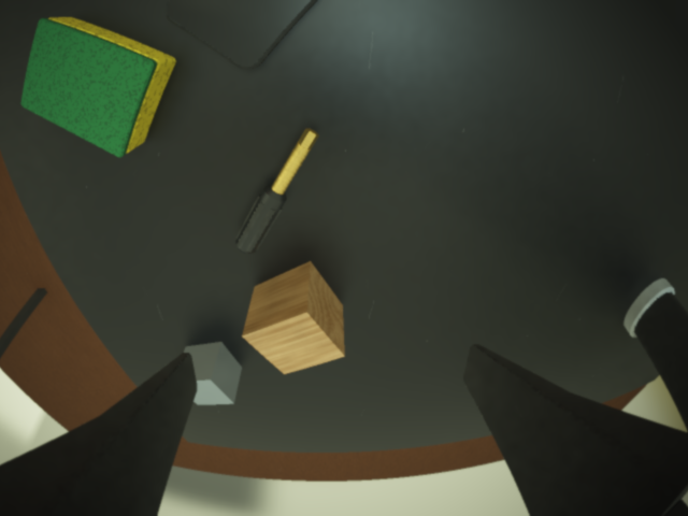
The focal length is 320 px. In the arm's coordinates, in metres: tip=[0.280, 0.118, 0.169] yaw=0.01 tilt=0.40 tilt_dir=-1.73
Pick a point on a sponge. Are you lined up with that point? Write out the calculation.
Sponge: at (95, 83)
Where the gripper would land: (331, 189)
Gap right in the image ≈ -0.131 m
Gap up in the image ≈ 0.085 m
Image right, in the arm's axes = (cos(yaw), sin(yaw)) = (cos(0.01), sin(0.01)) = (1.000, 0.010)
Image up, in the arm's axes = (-sin(yaw), cos(yaw)) = (-0.010, 1.000)
Move = gap right × image right + gap up × image up = -0.131 × (1.000, 0.010) + 0.085 × (-0.010, 1.000) = (-0.132, 0.084) m
Goal = tip + move = (0.280, 0.118) + (-0.132, 0.084) = (0.148, 0.202) m
Length of the move = √((-0.132)² + 0.084²) = 0.156 m
Lined up (within 0.02 m)? 0.156 ≥ 0.02, so no
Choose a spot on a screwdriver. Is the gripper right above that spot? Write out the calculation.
Screwdriver: at (273, 198)
Where the gripper would land: (331, 189)
Gap right in the image ≈ -0.035 m
Gap up in the image ≈ 0.001 m
Image right, in the arm's axes = (cos(yaw), sin(yaw)) = (cos(0.01), sin(0.01)) = (1.000, 0.010)
Image up, in the arm's axes = (-sin(yaw), cos(yaw)) = (-0.010, 1.000)
Move = gap right × image right + gap up × image up = -0.035 × (1.000, 0.010) + 0.001 × (-0.010, 1.000) = (-0.035, 0.001) m
Goal = tip + move = (0.280, 0.118) + (-0.035, 0.001) = (0.245, 0.119) m
Length of the move = √((-0.035)² + 0.001²) = 0.035 m
Lined up (within 0.02 m)? 0.035 ≥ 0.02, so no
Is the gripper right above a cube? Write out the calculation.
Cube: at (296, 320)
Where the gripper would land: (331, 189)
Gap right in the image ≈ -0.020 m
Gap up in the image ≈ -0.066 m
Image right, in the arm's axes = (cos(yaw), sin(yaw)) = (cos(0.01), sin(0.01)) = (1.000, 0.010)
Image up, in the arm's axes = (-sin(yaw), cos(yaw)) = (-0.010, 1.000)
Move = gap right × image right + gap up × image up = -0.020 × (1.000, 0.010) + (-0.066) × (-0.010, 1.000) = (-0.019, -0.066) m
Goal = tip + move = (0.280, 0.118) + (-0.019, -0.066) = (0.261, 0.052) m
Length of the move = √((-0.019)² + (-0.066)²) = 0.069 m
Lined up (within 0.02 m)? 0.069 ≥ 0.02, so no
